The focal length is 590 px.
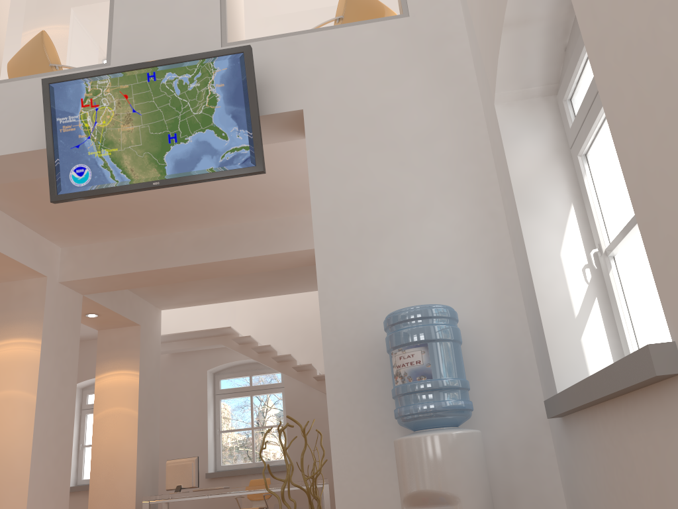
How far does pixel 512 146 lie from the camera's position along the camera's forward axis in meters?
3.19

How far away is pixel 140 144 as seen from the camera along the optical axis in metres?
3.71

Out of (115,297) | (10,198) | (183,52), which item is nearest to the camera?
(183,52)

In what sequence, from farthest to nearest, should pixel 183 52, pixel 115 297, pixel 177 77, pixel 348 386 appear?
pixel 115 297 > pixel 183 52 > pixel 177 77 > pixel 348 386

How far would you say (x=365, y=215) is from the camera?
3489mm

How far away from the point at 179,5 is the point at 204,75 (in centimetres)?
91

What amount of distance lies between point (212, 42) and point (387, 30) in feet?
4.00

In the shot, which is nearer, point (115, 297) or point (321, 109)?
point (321, 109)

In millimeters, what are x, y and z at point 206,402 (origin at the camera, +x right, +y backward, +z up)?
(-2181, -9696, -2444)

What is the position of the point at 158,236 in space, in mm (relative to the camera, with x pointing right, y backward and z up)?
(-1964, -6393, 198)

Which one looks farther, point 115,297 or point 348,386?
point 115,297

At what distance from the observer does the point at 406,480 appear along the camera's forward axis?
2.61 m

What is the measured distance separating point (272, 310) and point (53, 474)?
4746 mm

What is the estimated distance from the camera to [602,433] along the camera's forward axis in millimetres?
2156

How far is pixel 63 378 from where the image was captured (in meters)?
6.21

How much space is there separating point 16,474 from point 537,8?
5.77m

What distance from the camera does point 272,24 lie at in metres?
4.10

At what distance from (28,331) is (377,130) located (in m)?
4.39

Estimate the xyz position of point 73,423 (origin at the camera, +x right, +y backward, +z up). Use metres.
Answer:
(-2.85, -6.29, -1.81)

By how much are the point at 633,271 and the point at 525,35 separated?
4.20 feet

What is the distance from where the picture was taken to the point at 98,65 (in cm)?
415

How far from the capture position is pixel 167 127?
370 cm

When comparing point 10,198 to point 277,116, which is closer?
point 277,116
